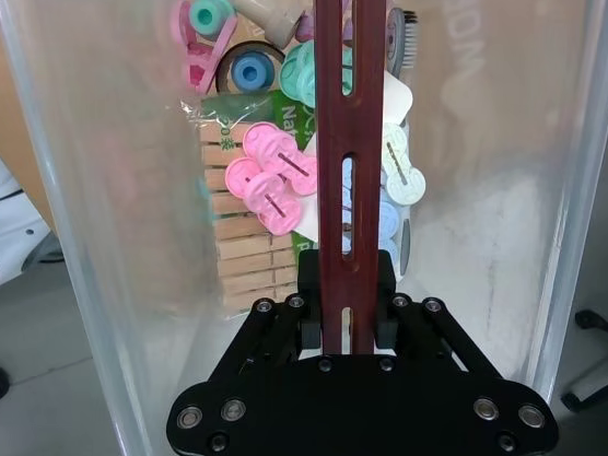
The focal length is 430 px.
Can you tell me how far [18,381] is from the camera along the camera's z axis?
112.6cm

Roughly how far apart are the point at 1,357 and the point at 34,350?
3.07 inches

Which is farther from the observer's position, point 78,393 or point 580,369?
point 580,369

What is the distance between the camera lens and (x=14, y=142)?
43.0 cm

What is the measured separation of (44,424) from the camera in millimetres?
1198

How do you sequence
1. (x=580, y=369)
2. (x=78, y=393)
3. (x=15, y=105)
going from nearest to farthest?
(x=15, y=105)
(x=78, y=393)
(x=580, y=369)

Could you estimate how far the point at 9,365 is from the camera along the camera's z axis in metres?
1.104

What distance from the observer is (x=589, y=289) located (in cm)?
135.8

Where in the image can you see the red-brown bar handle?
(350, 100)

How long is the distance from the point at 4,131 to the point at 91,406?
1010 mm

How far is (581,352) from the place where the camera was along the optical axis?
1444 millimetres

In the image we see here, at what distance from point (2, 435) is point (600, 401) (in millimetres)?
1839

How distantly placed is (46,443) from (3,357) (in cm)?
31.3

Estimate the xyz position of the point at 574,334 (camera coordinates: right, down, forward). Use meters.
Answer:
(0.905, 0.355, 1.407)

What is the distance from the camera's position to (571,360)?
1451 mm

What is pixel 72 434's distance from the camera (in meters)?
1.226

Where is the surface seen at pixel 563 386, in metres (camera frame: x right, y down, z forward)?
(0.921, 0.562, 1.496)
